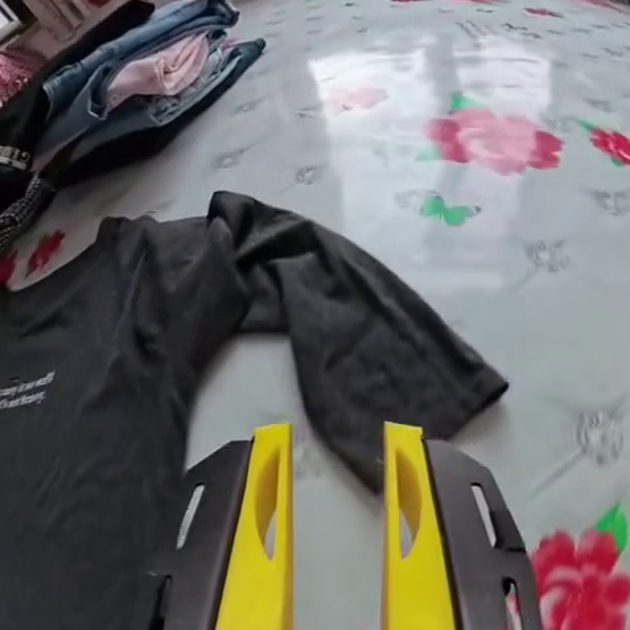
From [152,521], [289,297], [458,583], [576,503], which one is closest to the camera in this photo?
[458,583]

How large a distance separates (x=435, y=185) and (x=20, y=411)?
45.0 cm

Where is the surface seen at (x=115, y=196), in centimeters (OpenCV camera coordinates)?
(-26.8, -17.9, 47.6)

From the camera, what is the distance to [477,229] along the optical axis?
281 millimetres

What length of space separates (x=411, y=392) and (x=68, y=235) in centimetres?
50.5

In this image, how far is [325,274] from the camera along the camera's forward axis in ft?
0.920

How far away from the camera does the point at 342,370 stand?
0.230m

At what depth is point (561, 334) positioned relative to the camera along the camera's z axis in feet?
0.715

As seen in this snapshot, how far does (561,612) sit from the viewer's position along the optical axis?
0.127m

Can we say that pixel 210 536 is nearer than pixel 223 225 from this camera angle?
Yes

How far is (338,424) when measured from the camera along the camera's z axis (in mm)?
210

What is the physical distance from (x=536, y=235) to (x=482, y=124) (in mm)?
175

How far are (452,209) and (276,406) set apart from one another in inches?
8.36

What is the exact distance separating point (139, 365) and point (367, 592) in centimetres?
23.5

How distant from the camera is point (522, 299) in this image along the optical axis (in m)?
0.239

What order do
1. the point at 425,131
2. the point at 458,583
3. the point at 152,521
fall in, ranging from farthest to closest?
the point at 425,131, the point at 152,521, the point at 458,583

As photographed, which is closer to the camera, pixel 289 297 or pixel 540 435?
pixel 540 435

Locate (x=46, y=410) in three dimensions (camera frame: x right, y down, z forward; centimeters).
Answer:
(-25.4, 7.1, 28.9)

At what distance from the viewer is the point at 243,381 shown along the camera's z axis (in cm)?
25.0

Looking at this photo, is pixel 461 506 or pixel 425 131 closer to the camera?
pixel 461 506

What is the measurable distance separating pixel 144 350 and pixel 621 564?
361 millimetres

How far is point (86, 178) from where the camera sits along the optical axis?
55.3cm

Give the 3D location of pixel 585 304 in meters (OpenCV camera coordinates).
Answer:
(0.189, -0.021, 0.226)
